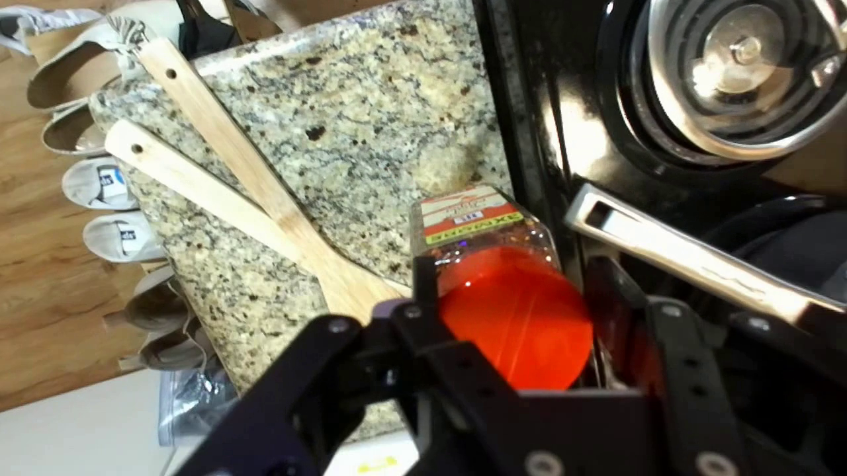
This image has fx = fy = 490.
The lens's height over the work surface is 14.6 inches.
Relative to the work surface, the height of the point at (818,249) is 4.2 inches.
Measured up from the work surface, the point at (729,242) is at 2.3 inches.
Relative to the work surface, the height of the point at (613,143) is 2.1 inches.
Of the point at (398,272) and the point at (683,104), the point at (398,272) is lower.
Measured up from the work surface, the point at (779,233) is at 2.6 inches.
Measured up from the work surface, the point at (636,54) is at 2.5 inches.
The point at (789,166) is 2.0 inches above the work surface.
